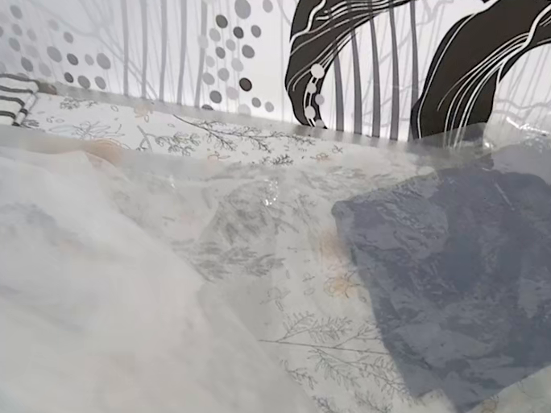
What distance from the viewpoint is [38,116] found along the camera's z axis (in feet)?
1.77

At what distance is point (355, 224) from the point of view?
1.447ft

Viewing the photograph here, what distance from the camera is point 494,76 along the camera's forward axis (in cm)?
47.5

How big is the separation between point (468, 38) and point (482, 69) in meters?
0.03

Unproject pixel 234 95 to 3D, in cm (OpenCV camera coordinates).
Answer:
(-3.6, -9.8, 55.6)

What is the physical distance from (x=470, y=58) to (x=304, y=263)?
226mm

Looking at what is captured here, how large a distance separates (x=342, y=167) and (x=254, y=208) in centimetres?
8.9

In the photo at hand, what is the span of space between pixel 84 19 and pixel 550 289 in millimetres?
465

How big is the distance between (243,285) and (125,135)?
19.2cm

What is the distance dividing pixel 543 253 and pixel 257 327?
0.773ft

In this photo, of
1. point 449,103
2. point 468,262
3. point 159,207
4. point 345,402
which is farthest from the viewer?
point 449,103

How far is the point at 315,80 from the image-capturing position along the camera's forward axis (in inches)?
20.61

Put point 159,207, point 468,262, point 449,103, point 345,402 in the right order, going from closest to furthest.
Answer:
point 345,402 → point 468,262 → point 159,207 → point 449,103

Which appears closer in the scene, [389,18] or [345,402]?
[345,402]

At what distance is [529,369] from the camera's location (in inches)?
13.63

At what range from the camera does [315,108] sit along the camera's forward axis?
1.780 feet

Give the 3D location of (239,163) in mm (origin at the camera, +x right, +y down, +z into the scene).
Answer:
(-28, -33, 493)

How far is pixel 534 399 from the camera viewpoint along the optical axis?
13.09 inches

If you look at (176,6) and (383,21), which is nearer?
(383,21)

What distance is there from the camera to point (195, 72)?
55.2cm

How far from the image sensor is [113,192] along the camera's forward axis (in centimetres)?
47.3

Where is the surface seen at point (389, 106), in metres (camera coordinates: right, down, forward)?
(0.111, -0.088, 0.520)

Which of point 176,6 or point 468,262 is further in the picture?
point 176,6
